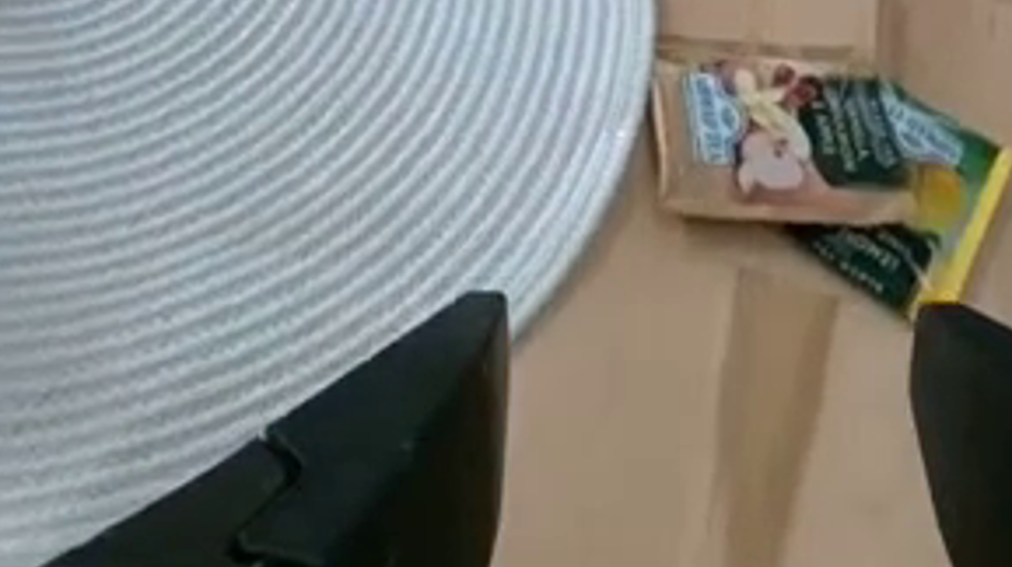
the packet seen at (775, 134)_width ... 7.4 cm
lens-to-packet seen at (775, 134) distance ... 33.1 cm
